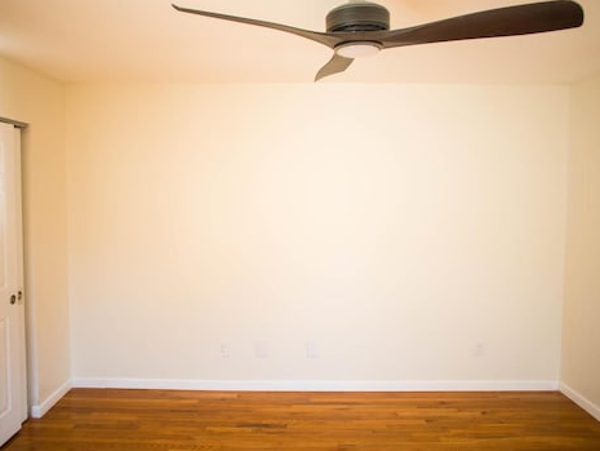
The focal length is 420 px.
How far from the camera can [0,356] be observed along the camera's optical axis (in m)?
2.58

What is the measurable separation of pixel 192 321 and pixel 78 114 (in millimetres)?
1884

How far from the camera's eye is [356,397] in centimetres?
335

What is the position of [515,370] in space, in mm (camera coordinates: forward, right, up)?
(3497, 1731, -1160)

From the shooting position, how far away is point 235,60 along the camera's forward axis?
2606 mm

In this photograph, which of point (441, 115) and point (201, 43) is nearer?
point (201, 43)

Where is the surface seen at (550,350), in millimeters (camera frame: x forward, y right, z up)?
(3496, 2008, -1002)

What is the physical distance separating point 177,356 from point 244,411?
0.73 metres

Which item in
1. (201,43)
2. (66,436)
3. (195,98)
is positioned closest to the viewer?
(201,43)

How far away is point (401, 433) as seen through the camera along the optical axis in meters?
2.86

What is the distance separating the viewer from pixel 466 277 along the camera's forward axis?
342 cm

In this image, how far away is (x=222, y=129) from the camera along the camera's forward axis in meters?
3.28

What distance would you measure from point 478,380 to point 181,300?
2478mm

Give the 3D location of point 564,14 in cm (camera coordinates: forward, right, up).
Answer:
(129, 81, 64)

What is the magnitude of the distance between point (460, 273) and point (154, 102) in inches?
110

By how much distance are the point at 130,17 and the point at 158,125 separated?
1361 millimetres

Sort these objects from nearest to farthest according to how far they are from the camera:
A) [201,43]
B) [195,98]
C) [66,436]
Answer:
[201,43], [66,436], [195,98]

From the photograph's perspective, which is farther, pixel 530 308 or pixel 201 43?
pixel 530 308

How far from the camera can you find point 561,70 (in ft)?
9.49

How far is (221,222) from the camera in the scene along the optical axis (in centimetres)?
333

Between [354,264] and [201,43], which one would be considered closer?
[201,43]

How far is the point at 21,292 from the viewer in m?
2.76

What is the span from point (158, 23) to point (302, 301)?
2239 mm
